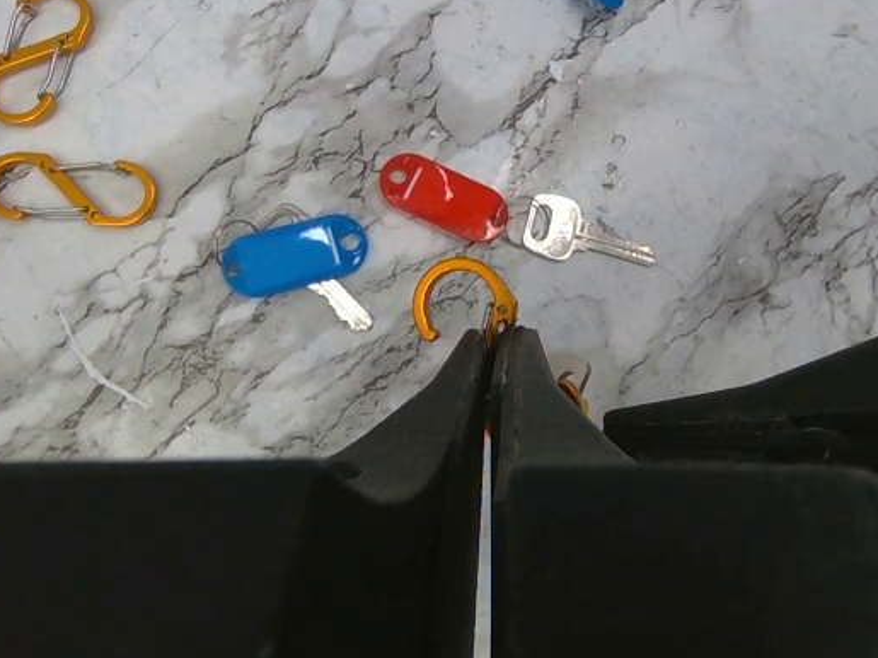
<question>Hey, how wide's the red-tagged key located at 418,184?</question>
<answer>About 0.020 metres across.</answer>
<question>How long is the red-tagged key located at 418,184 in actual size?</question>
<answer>I make the red-tagged key located at 418,184 about 0.048 metres.</answer>
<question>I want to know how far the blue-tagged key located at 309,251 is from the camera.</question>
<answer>Around 0.229 metres.</answer>
